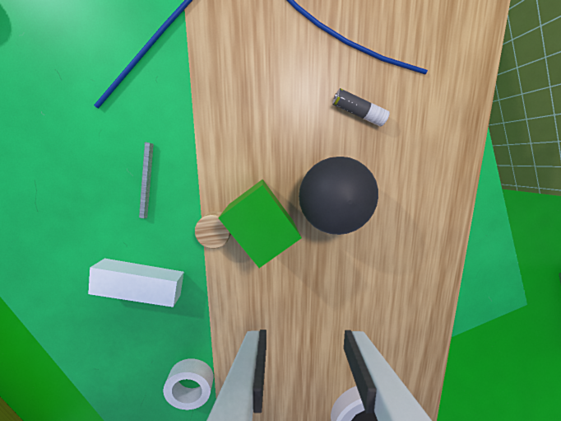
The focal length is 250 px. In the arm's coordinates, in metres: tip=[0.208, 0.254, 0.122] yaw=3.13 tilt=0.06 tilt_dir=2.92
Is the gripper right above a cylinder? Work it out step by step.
Cylinder: pixel (211, 231)
Where the gripper would land: (283, 246)
Error right in the picture ≈ -0.062 m
Error up in the picture ≈ 0.001 m
Picture right, in the arm's axes = (cos(yaw), sin(yaw)) = (cos(3.13), sin(3.13)) = (-1.000, 0.012)
Picture up, in the arm's axes = (-sin(yaw), cos(yaw)) = (-0.012, -1.000)
Move = error right * picture right + error up * picture up = -0.062 * (-1.000, 0.012) + 0.001 * (-0.012, -1.000) = (0.062, -0.002) m
Target = tip + move = (0.208, 0.254) + (0.062, -0.002) = (0.270, 0.252) m
Distance to move = sqrt(0.062^2 + (-0.002)^2) = 0.062 m
Lined up (within 0.02 m)? 0.062 >= 0.02, so no
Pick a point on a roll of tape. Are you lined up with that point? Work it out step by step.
Roll of tape: pixel (186, 394)
Where the gripper would land: (283, 246)
Error right in the picture ≈ -0.104 m
Error up in the picture ≈ -0.194 m
Picture right, in the arm's axes = (cos(yaw), sin(yaw)) = (cos(3.13), sin(3.13)) = (-1.000, 0.012)
Picture up, in the arm's axes = (-sin(yaw), cos(yaw)) = (-0.012, -1.000)
Move = error right * picture right + error up * picture up = -0.104 * (-1.000, 0.012) + (-0.194) * (-0.012, -1.000) = (0.106, 0.193) m
Target = tip + move = (0.208, 0.254) + (0.106, 0.193) = (0.314, 0.447) m
Distance to move = sqrt(0.106^2 + 0.193^2) = 0.220 m
Lined up (within 0.02 m)? 0.220 >= 0.02, so no
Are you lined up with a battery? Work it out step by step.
Battery: pixel (360, 107)
Where the gripper would land: (283, 246)
Error right in the picture ≈ 0.071 m
Error up in the picture ≈ 0.110 m
Picture right, in the arm's axes = (cos(yaw), sin(yaw)) = (cos(3.13), sin(3.13)) = (-1.000, 0.012)
Picture up, in the arm's axes = (-sin(yaw), cos(yaw)) = (-0.012, -1.000)
Move = error right * picture right + error up * picture up = 0.071 * (-1.000, 0.012) + 0.110 * (-0.012, -1.000) = (-0.072, -0.109) m
Target = tip + move = (0.208, 0.254) + (-0.072, -0.109) = (0.136, 0.145) m
Distance to move = sqrt((-0.072)^2 + (-0.109)^2) = 0.131 m
Lined up (within 0.02 m)? 0.131 >= 0.02, so no
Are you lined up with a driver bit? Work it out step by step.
Driver bit: pixel (146, 180)
Where the gripper would land: (283, 246)
Error right in the picture ≈ -0.122 m
Error up in the picture ≈ 0.047 m
Picture right, in the arm's axes = (cos(yaw), sin(yaw)) = (cos(3.13), sin(3.13)) = (-1.000, 0.012)
Picture up, in the arm's axes = (-sin(yaw), cos(yaw)) = (-0.012, -1.000)
Move = error right * picture right + error up * picture up = -0.122 * (-1.000, 0.012) + 0.047 * (-0.012, -1.000) = (0.121, -0.048) m
Target = tip + move = (0.208, 0.254) + (0.121, -0.048) = (0.329, 0.206) m
Distance to move = sqrt(0.121^2 + (-0.048)^2) = 0.130 m
Lined up (within 0.02 m)? 0.130 >= 0.02, so no
